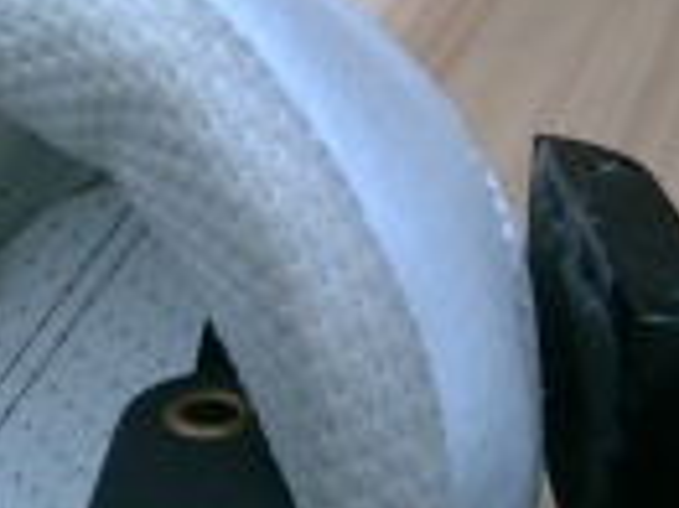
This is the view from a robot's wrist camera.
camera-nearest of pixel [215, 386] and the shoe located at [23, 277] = pixel [215, 386]
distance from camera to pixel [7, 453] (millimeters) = 125
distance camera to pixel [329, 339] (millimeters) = 66
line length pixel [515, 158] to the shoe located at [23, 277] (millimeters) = 94
